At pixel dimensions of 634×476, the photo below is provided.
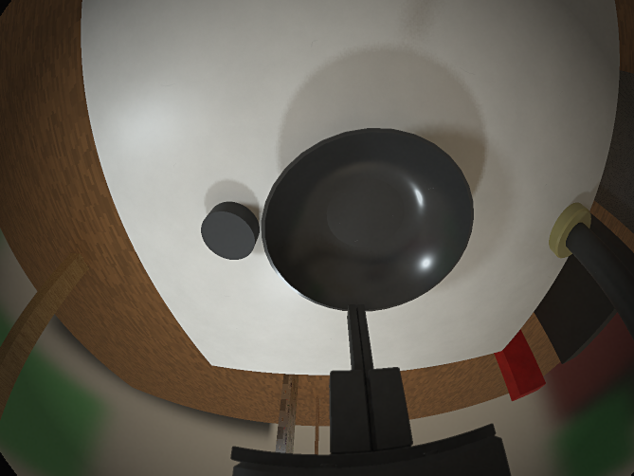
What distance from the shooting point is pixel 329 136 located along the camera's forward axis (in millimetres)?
193

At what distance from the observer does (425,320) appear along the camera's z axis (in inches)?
13.25

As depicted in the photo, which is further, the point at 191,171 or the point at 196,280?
the point at 196,280

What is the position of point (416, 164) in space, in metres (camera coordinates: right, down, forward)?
(0.082, -0.061, 0.184)

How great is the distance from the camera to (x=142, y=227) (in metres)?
0.26

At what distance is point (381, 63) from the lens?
154 mm

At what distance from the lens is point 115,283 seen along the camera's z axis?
138.6 centimetres

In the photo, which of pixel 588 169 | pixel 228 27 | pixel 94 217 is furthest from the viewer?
pixel 94 217

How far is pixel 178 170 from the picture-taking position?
0.21 metres

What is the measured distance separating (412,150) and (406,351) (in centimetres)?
36.7

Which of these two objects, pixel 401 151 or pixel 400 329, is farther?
pixel 400 329

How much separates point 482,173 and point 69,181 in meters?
1.84

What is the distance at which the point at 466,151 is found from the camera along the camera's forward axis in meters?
0.19

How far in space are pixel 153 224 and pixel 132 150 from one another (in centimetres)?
9.5

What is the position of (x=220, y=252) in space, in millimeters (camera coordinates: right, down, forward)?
(-103, 16, 244)

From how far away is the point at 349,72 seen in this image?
161 millimetres

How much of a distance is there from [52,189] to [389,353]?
2093mm
